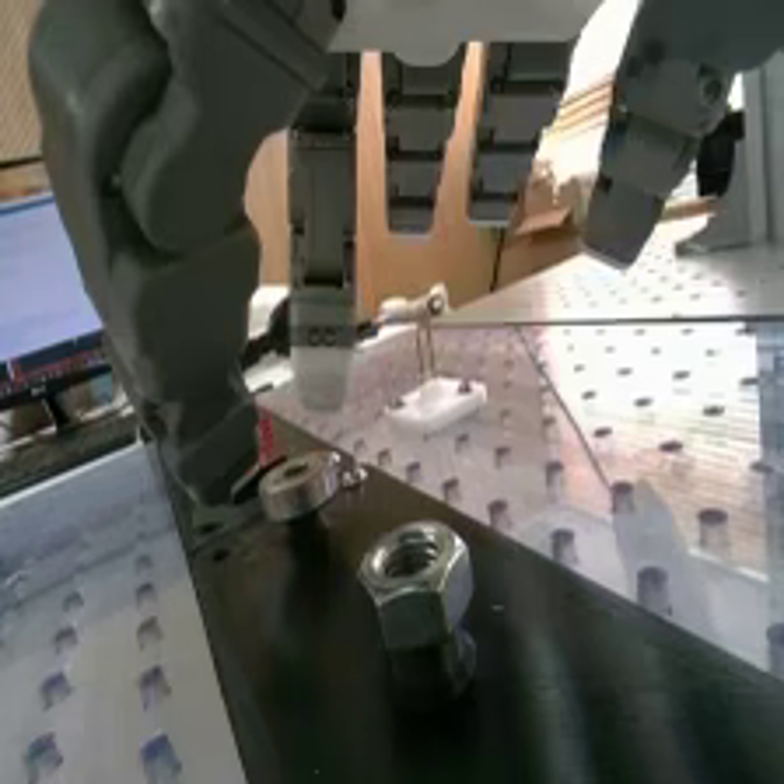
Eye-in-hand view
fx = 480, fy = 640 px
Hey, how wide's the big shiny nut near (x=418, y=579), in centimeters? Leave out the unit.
1.7
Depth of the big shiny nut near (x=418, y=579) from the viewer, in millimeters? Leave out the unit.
79
